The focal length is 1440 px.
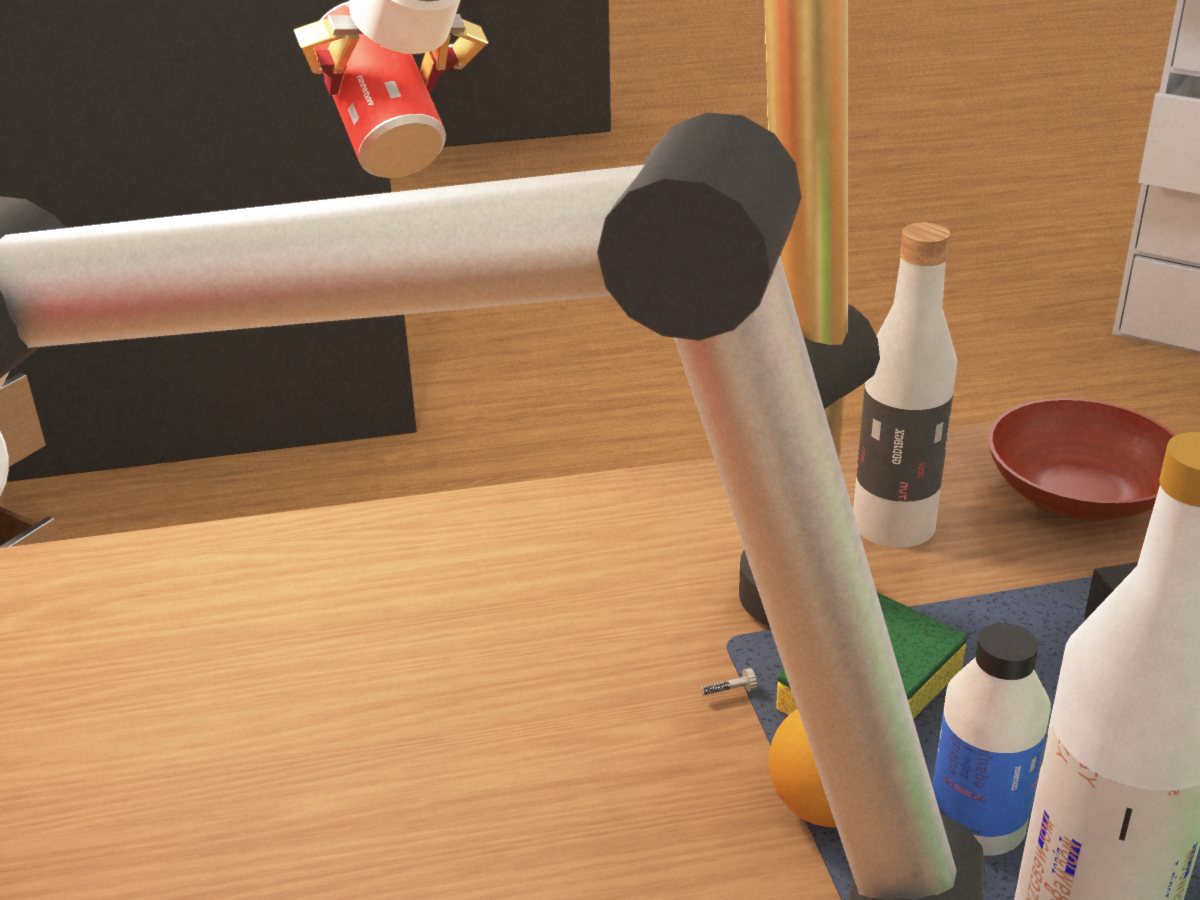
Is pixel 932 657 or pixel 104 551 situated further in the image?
pixel 104 551

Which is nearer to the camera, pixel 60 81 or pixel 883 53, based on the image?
pixel 60 81

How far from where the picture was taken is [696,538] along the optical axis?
1042 millimetres

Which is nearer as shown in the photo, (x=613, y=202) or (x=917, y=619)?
(x=613, y=202)

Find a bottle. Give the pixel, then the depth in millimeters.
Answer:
(908, 401), 963 millimeters

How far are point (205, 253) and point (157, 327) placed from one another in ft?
0.122

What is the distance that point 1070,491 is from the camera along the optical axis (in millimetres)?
1075

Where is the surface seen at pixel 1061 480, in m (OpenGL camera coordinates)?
(0.349, -0.023, -1.088)

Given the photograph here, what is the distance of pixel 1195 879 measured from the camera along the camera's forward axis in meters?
0.772

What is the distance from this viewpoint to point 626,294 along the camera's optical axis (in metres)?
0.464

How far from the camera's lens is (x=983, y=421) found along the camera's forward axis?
2387 mm

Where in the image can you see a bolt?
[733, 683]

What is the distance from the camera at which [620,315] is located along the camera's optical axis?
273.2cm

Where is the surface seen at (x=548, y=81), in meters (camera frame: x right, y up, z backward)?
(-0.124, 0.884, -3.452)

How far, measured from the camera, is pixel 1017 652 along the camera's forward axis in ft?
2.405

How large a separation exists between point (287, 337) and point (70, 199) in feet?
1.234

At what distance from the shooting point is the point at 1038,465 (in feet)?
3.625

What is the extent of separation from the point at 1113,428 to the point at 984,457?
0.100 meters

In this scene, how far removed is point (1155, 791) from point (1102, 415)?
1.769 ft
